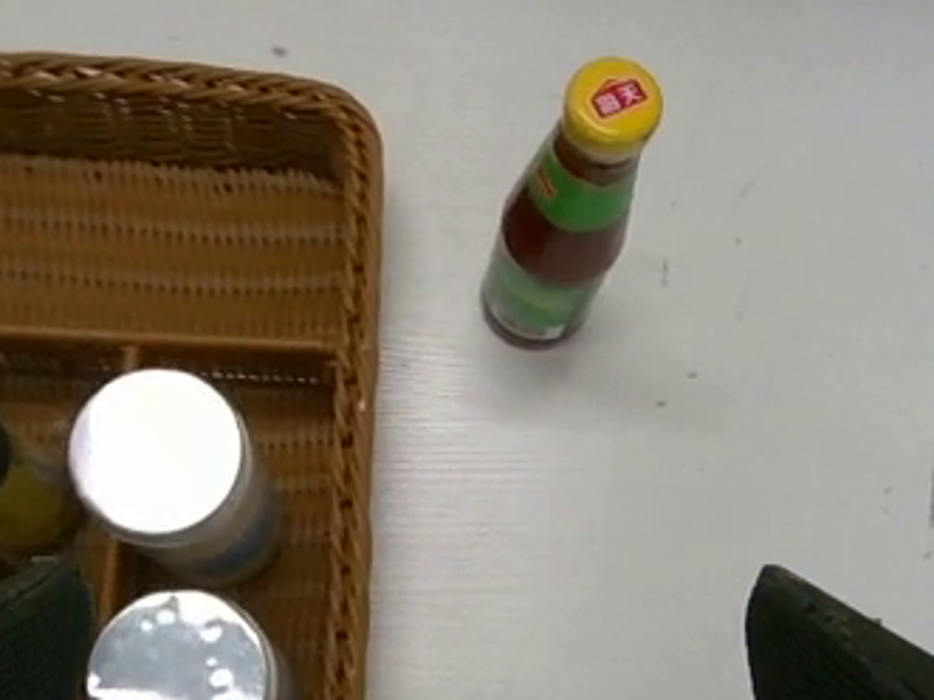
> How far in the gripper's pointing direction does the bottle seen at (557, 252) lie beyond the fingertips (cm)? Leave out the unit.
26.7
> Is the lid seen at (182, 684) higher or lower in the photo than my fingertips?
Lower.
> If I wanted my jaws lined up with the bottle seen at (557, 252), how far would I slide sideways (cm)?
4.3 right
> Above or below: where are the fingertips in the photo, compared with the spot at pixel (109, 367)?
Below.
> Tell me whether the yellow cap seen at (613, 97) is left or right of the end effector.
right
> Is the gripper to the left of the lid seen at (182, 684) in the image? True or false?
False.
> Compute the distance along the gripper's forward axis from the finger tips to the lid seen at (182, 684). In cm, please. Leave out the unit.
8.4
